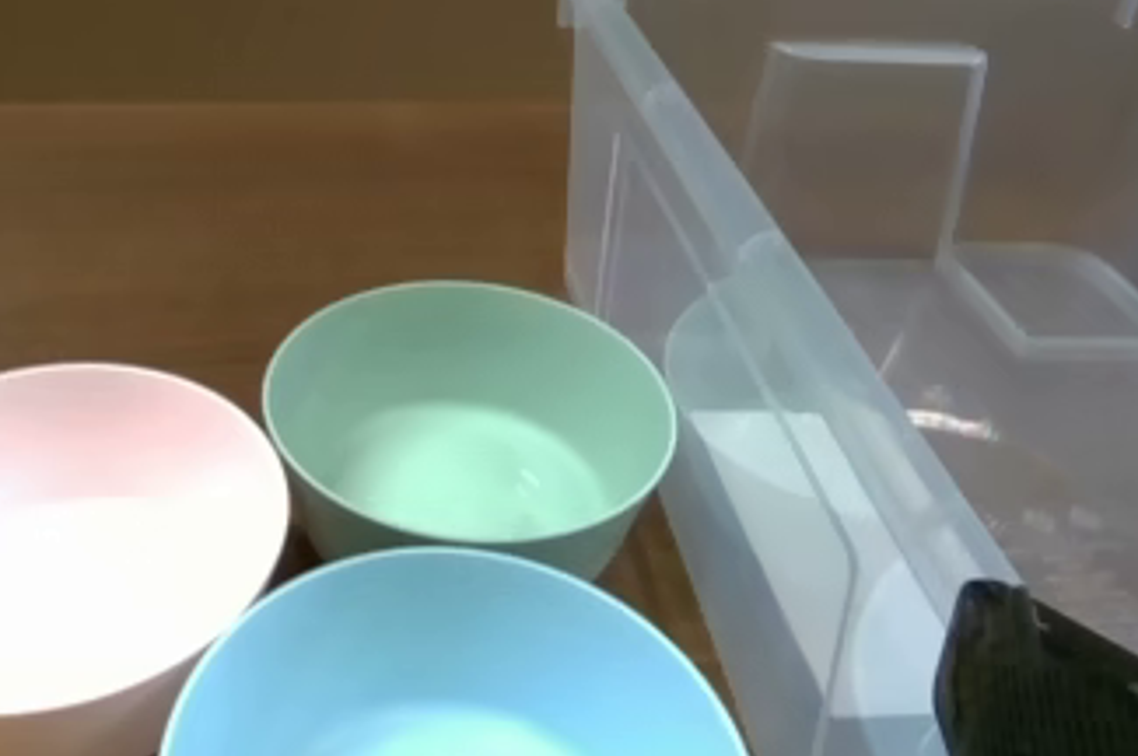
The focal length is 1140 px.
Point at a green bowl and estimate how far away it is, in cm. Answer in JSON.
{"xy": [474, 425], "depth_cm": 38.3}
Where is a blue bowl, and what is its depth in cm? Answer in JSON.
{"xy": [442, 708], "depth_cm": 27.8}
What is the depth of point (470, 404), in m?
0.39
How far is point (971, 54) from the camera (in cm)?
46.2
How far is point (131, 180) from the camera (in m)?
0.53
